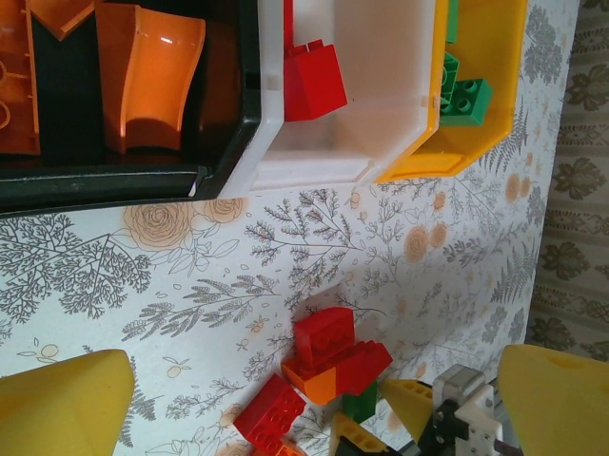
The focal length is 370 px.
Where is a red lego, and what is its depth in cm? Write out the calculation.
Location: (271, 412)
Endpoints: (252, 399), (289, 429)
Size in the image = sqrt((289 - 252)^2 + (429 - 399)^2) = 48 px
Real size: about 3.7 cm
Depth = focal length * real size / size in the image = 370 * 3.7 / 48 = 28.5 cm
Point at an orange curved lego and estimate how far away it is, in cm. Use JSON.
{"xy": [150, 49], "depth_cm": 15.6}
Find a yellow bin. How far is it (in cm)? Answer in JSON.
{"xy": [487, 47], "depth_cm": 29.9}
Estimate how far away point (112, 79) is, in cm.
16.5
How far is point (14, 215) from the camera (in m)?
0.15
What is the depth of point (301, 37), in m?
0.25
